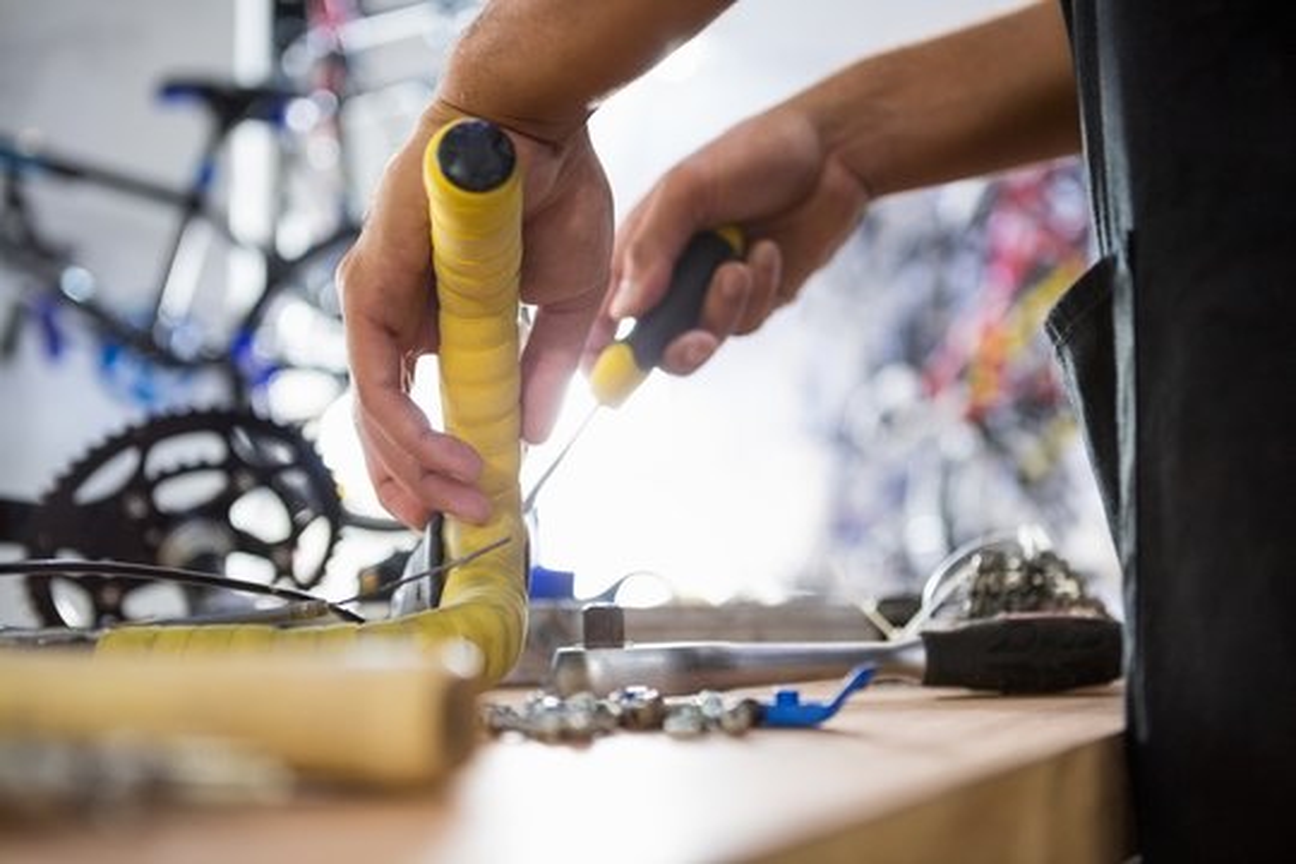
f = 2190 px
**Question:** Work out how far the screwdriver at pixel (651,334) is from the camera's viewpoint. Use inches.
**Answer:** 40.8 in.

